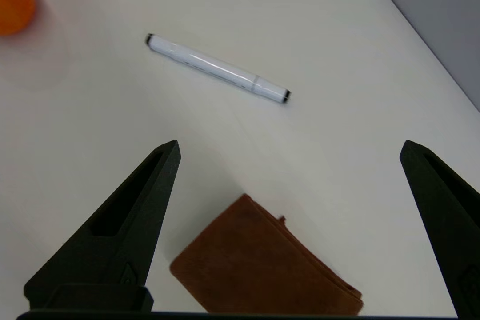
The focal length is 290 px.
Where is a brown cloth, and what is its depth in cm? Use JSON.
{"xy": [262, 270], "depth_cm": 25.2}
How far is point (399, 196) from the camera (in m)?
0.306
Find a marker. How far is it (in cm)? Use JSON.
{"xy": [218, 68], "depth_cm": 30.0}
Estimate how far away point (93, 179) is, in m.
0.284
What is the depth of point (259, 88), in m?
0.301
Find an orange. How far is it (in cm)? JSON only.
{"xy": [2, 15], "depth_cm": 26.4}
